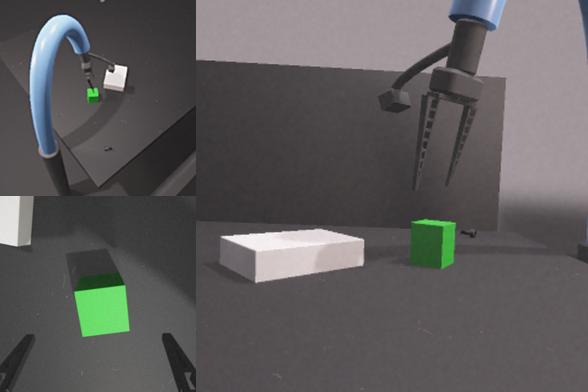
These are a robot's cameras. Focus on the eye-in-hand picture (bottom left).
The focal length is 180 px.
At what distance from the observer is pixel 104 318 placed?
175 mm

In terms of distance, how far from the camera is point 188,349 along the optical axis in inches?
9.97

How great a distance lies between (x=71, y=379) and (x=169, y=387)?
149 mm

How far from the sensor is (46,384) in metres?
0.273

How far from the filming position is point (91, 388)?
276 millimetres

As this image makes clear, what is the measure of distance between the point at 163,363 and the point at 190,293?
10.9 cm

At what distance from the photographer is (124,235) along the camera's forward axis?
0.207 metres

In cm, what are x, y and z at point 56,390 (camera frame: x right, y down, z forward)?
(-6.2, 14.3, 27.7)

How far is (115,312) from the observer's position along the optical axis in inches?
6.81

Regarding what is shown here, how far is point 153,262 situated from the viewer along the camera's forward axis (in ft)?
0.708

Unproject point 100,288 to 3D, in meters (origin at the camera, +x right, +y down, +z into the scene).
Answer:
(0.002, -0.005, 0.167)

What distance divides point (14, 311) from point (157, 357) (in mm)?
204

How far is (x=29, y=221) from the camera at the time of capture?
19.8 centimetres

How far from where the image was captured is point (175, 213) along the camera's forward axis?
0.651ft

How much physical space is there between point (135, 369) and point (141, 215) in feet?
0.677

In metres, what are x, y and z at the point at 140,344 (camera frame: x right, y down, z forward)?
(0.059, 0.069, 0.251)
